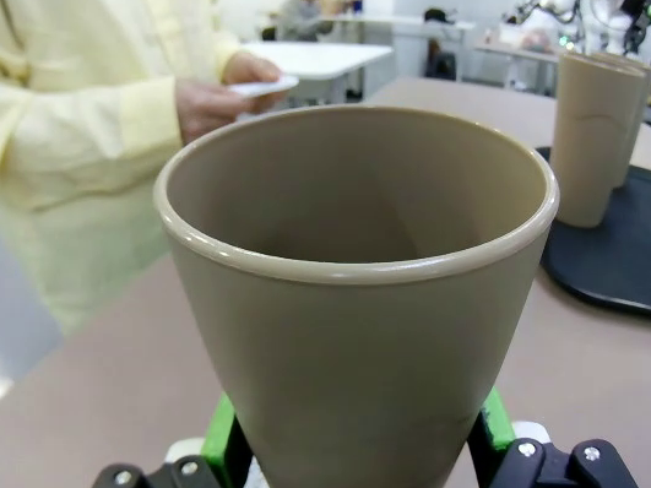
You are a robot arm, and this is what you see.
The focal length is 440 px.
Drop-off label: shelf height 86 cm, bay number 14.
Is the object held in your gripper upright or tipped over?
It is upright, with its open rim facing up.
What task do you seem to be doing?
Picking up or moving a cup
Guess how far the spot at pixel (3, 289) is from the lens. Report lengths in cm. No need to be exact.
151 cm
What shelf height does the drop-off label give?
The label gives a shelf height of 86 cm.
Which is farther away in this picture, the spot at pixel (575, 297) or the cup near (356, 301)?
The spot at pixel (575, 297)
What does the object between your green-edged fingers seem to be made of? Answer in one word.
Plastic
